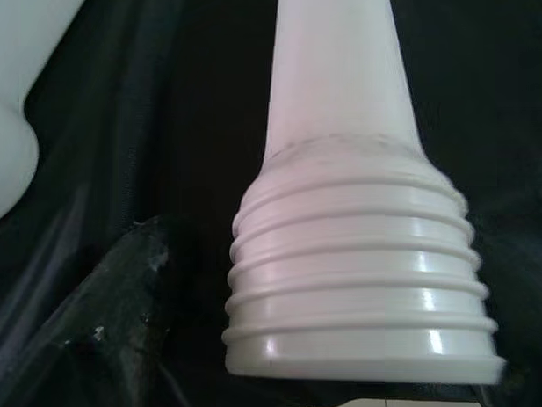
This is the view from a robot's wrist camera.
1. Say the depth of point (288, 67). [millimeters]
86 millimeters.
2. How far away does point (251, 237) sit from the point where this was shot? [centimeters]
6.4 centimeters.
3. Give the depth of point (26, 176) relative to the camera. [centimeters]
10.4 centimeters.
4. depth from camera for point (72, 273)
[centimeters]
9.1 centimeters.
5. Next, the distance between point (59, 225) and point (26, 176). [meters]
0.022 meters.
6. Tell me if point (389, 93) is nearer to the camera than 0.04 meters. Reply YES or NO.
NO.
